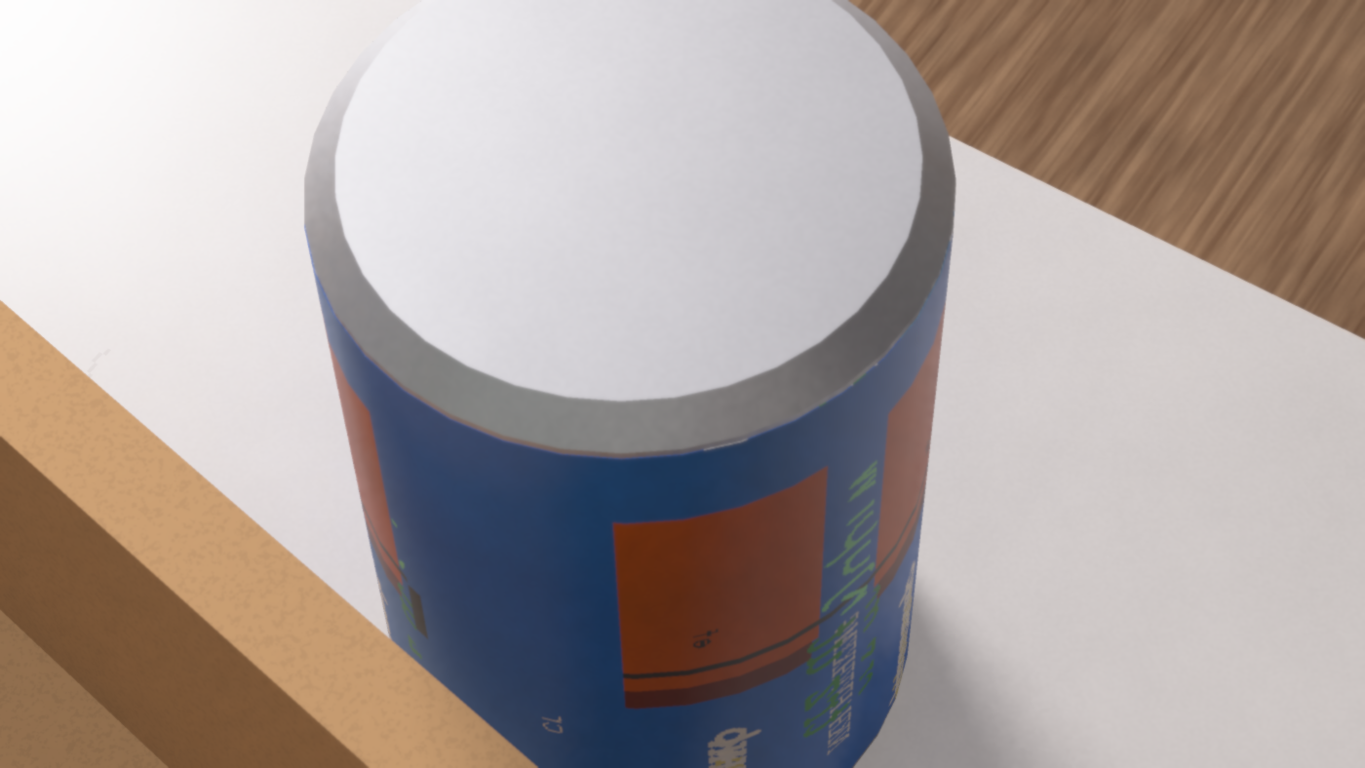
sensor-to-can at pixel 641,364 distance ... 30.1 cm.
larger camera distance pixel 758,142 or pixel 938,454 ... Pixel 938,454.
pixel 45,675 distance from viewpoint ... 40.2 cm.
